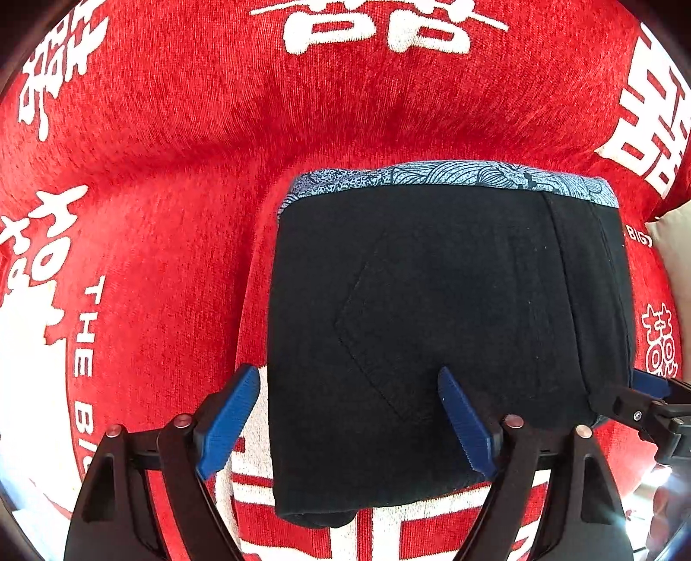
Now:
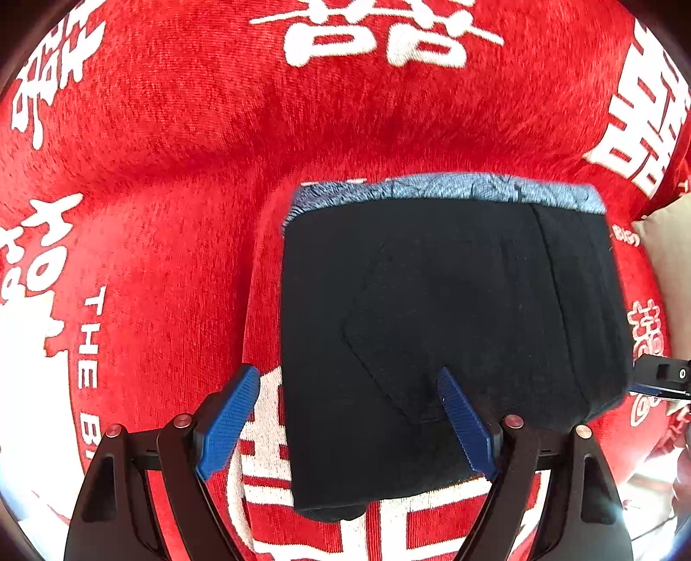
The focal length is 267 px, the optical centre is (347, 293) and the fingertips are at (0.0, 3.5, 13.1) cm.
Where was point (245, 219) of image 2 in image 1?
[246, 210]
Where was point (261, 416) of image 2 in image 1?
[254, 413]
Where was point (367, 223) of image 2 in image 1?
[364, 211]
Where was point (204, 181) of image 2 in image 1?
[206, 172]
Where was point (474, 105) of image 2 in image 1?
[480, 94]
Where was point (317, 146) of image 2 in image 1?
[320, 137]
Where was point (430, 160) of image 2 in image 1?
[437, 151]
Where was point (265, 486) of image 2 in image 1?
[254, 485]
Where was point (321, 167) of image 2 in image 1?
[324, 158]
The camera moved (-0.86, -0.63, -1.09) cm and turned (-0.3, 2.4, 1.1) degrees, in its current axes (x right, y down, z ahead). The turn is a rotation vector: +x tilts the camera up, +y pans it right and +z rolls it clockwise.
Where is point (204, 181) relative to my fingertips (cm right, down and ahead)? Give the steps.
Match in image 1: (206, 172)
Lens distortion: too large to triangulate
Depth by eye ≈ 22.8 cm
Right of the camera ≈ -14.7 cm
Down from the camera ≈ -11.6 cm
From the fingertips = (right, down, depth) − fingertips = (-14.7, -11.6, 22.8) − (0.0, 3.5, 13.1) = (-14.7, -15.1, 9.7) cm
If I closed now, would that point be between the fingertips? no
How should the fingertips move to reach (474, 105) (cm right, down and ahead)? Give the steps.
Match in image 1: (480, 94)
Lens distortion: too large to triangulate
Depth by eye ≈ 16.8 cm
Right of the camera ≈ 10.9 cm
Down from the camera ≈ -16.2 cm
From the fingertips = (right, down, depth) − fingertips = (10.9, -16.2, 16.8) − (0.0, 3.5, 13.1) = (10.9, -19.7, 3.7) cm
If I closed now, would that point be between the fingertips? no
